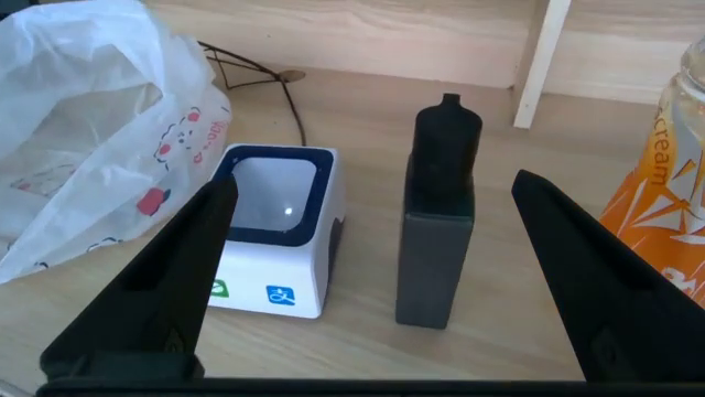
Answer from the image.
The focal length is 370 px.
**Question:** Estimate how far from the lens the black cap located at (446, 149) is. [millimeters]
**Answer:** 169mm

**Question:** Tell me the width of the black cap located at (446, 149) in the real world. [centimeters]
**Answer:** 2.9cm

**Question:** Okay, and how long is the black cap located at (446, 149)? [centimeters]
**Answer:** 5.4cm

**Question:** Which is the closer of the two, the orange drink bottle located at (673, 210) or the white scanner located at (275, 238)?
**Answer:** the orange drink bottle

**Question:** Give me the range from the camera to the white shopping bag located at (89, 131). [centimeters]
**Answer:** 45.4cm

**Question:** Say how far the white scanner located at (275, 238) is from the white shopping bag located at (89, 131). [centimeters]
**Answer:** 37.3cm

